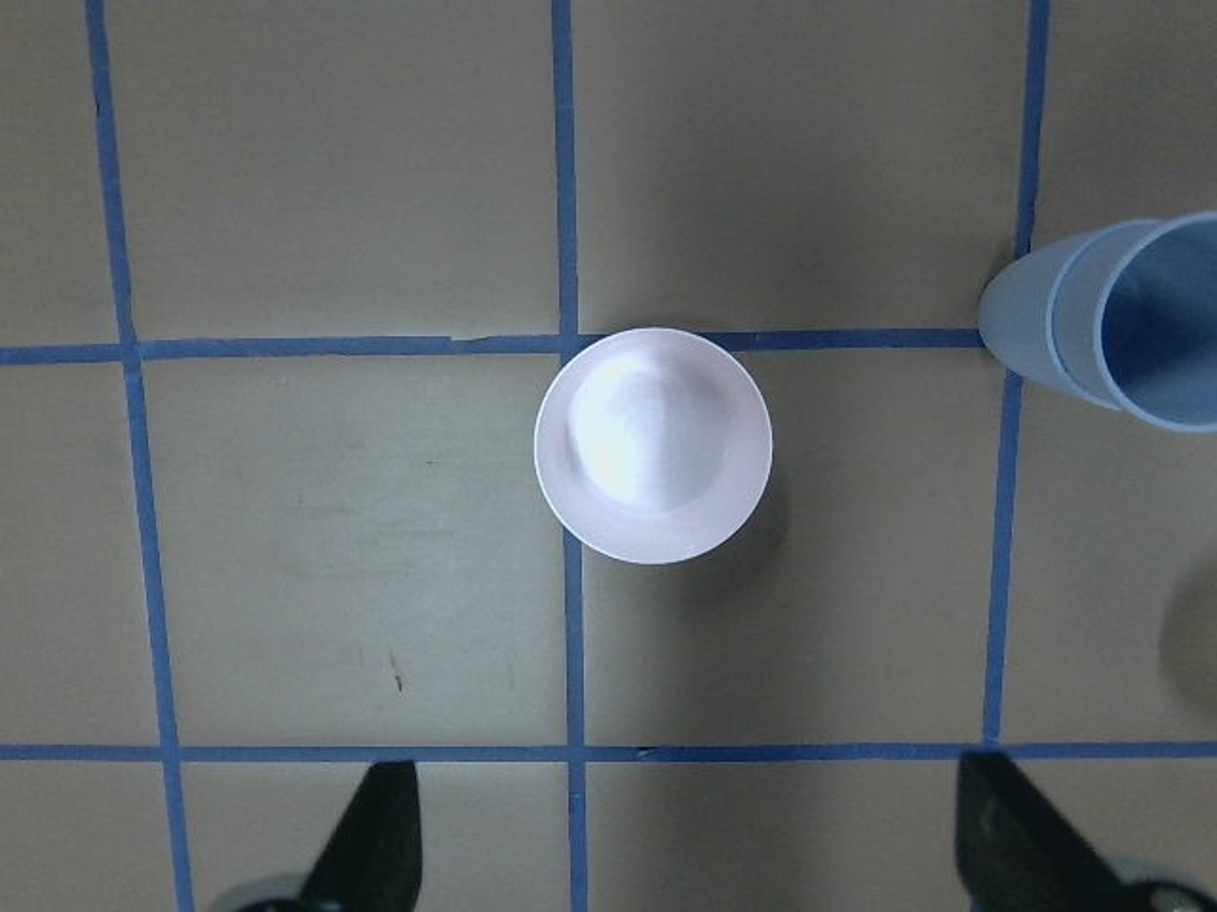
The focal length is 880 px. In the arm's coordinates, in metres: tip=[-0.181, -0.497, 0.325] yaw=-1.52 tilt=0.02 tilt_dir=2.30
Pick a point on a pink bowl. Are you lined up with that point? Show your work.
Pink bowl: at (653, 443)
Going straight down, the gripper lands at: (648, 490)
Error right in the picture ≈ 0.003 m
Error up in the picture ≈ 0.026 m
Picture right, in the arm's axes = (cos(yaw), sin(yaw)) = (cos(-1.52), sin(-1.52)) = (0.051, -0.999)
Picture up, in the arm's axes = (-sin(yaw), cos(yaw)) = (0.999, 0.051)
Move = error right × picture right + error up × picture up = 0.003 × (0.051, -0.999) + 0.026 × (0.999, 0.051) = (0.026, -0.002) m
Goal = tip + move = (-0.181, -0.497) + (0.026, -0.002) = (-0.155, -0.499) m
Length of the move = √(0.026² + (-0.002)²) = 0.026 m
Lined up (within 0.02 m)? 0.026 ≥ 0.02, so no
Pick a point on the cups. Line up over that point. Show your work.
Cups: at (1122, 325)
Going straight down, the gripper lands at: (648, 490)
Error right in the picture ≈ 0.233 m
Error up in the picture ≈ 0.083 m
Picture right, in the arm's axes = (cos(yaw), sin(yaw)) = (cos(-1.52), sin(-1.52)) = (0.051, -0.999)
Picture up, in the arm's axes = (-sin(yaw), cos(yaw)) = (0.999, 0.051)
Move = error right × picture right + error up × picture up = 0.233 × (0.051, -0.999) + 0.083 × (0.999, 0.051) = (0.095, -0.229) m
Goal = tip + move = (-0.181, -0.497) + (0.095, -0.229) = (-0.086, -0.726) m
Length of the move = √(0.095² + (-0.229)²) = 0.248 m
Lined up before moving (within 0.02 m)? 0.248 ≥ 0.02, so no
